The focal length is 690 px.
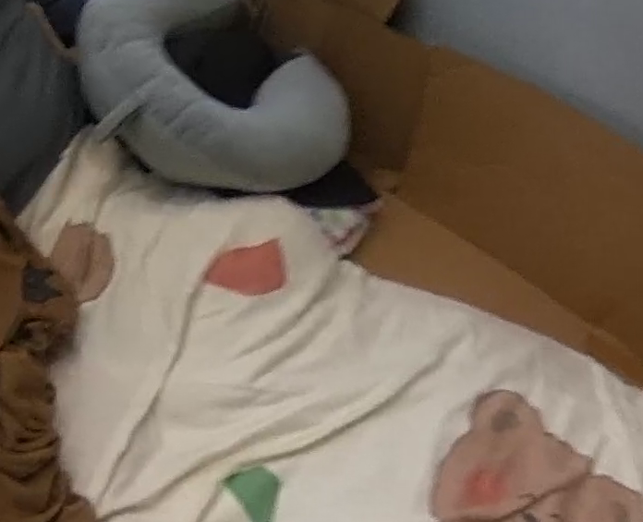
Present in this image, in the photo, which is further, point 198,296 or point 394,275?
point 394,275

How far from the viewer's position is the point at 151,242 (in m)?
0.61

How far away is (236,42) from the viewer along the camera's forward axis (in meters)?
0.70

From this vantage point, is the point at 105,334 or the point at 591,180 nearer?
the point at 105,334

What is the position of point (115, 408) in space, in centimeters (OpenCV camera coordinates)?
(-16.5, 11.7, 52.1)

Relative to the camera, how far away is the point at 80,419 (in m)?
0.51

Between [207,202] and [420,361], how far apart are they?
24.6 cm

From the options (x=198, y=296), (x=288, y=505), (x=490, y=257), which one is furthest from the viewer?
(x=490, y=257)

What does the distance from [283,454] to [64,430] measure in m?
0.18

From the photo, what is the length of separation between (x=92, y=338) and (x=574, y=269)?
20.78 inches

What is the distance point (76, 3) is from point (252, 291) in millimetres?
360

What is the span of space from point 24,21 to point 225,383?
15.41 inches

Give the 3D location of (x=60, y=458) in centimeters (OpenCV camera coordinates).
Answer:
(-19.8, 14.8, 47.6)

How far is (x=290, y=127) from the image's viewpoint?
66.4 centimetres

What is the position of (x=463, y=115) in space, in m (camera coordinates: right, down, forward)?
(0.162, -0.167, 0.747)

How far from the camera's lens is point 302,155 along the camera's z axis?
0.68m

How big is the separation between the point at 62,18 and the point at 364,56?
32.7 centimetres

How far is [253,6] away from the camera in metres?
0.75

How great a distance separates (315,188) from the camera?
0.72 m

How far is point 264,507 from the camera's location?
1.642ft

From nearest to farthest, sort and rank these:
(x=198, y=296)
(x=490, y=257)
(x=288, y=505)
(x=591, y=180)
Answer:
(x=288, y=505) < (x=198, y=296) < (x=591, y=180) < (x=490, y=257)

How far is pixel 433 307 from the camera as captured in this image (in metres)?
0.69

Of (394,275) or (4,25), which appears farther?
(394,275)
